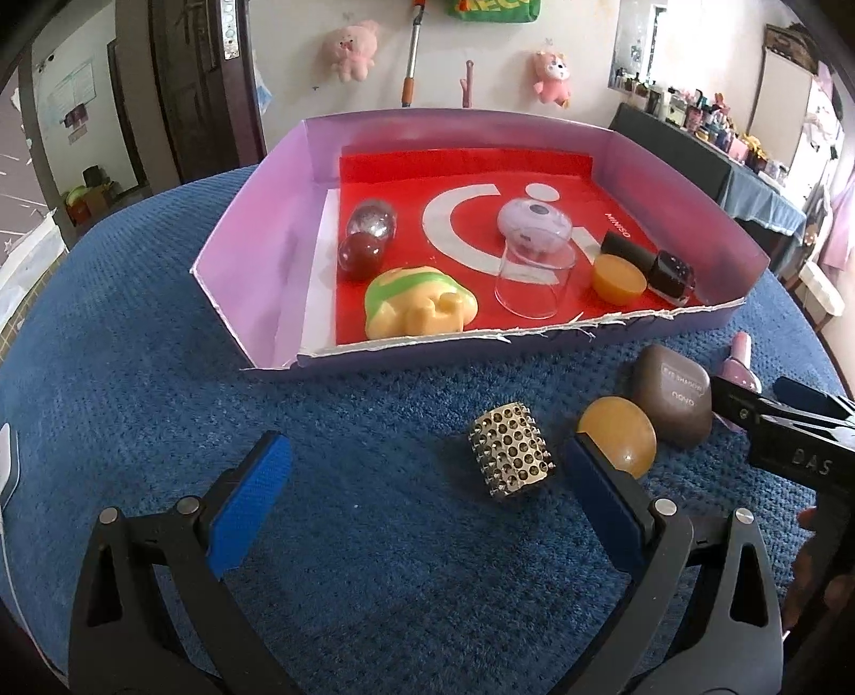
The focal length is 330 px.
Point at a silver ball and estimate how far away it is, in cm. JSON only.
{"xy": [372, 217], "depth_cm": 18.7}
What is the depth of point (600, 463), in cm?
8.3
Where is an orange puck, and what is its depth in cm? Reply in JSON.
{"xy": [618, 278], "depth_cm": 17.0}
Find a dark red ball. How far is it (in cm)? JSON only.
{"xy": [362, 255], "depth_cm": 17.3}
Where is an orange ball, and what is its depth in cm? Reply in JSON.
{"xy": [620, 436], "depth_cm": 11.0}
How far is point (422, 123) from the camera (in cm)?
24.3
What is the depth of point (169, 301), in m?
0.178
